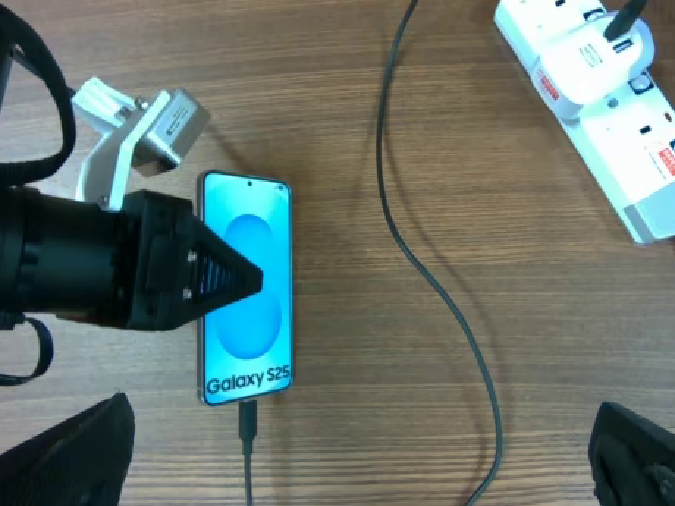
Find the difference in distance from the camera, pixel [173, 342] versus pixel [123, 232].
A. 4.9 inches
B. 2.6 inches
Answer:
A
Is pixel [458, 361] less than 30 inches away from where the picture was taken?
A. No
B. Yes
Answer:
B
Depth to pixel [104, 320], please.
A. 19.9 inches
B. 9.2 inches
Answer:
B
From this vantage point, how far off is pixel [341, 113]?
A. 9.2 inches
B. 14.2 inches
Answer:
B
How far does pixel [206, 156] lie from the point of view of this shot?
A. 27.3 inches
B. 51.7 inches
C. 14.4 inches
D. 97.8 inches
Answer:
C
